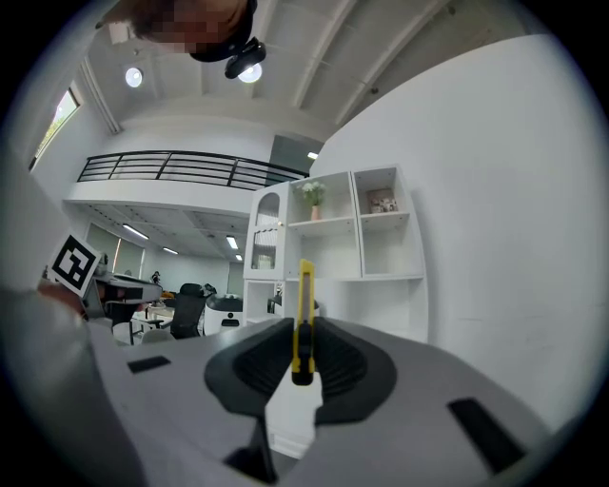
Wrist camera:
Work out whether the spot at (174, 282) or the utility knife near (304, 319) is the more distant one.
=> the spot at (174, 282)
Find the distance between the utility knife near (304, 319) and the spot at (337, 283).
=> 153 cm
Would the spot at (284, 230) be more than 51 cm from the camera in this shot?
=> yes
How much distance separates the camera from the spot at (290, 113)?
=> 329 cm
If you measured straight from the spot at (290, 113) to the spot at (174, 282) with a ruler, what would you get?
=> 798 cm
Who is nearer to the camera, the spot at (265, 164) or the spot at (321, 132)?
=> the spot at (265, 164)
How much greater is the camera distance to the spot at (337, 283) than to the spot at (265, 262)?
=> 71 cm
